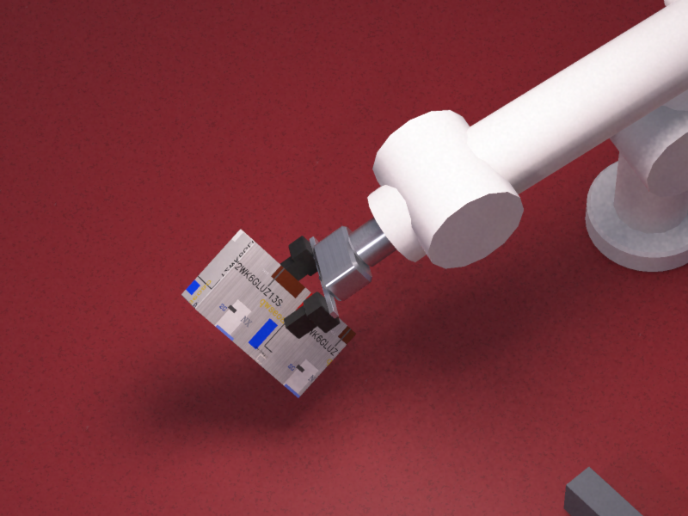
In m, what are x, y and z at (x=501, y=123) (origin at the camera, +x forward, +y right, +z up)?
(2.503, 0.158, 0.135)

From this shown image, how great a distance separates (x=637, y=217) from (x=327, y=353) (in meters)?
0.393

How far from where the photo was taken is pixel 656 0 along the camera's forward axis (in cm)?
300.8

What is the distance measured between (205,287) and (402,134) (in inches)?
9.91

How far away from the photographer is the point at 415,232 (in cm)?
249.0

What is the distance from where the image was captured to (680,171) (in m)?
2.645

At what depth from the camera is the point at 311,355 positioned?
2606mm

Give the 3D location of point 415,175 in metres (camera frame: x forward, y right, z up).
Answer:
(2.481, 0.071, 0.082)

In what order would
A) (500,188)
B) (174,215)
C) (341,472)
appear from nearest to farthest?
1. (500,188)
2. (341,472)
3. (174,215)

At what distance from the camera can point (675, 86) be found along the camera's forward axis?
2536mm

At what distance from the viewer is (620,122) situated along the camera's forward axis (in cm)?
252.7

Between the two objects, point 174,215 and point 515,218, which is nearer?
point 515,218

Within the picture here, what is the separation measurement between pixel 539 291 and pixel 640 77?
34.1 cm

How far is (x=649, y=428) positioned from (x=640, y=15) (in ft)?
1.911

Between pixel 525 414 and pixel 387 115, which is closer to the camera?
pixel 525 414

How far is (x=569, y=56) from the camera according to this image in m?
2.960

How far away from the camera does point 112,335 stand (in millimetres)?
2742
